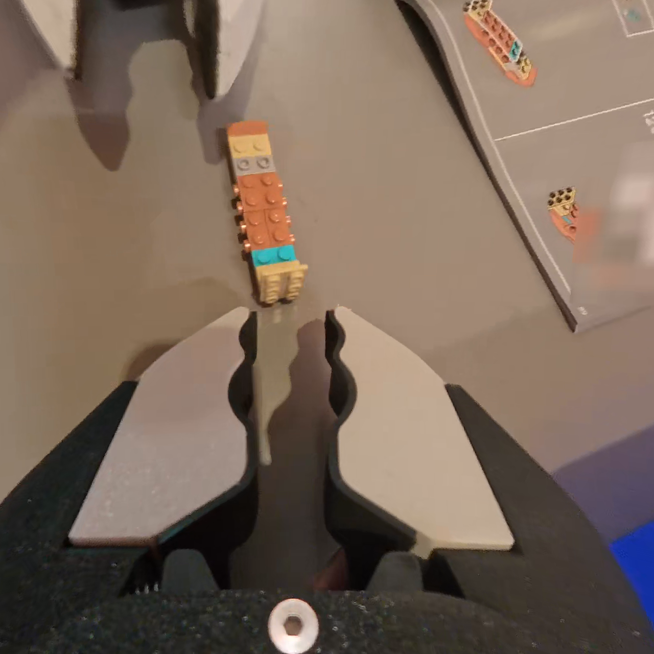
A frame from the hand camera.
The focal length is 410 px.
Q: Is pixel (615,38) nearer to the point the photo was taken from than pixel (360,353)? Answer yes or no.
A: no
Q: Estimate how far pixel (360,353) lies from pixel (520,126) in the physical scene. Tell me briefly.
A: ~16.6 cm
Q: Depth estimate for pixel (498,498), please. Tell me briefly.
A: 7.2 cm.
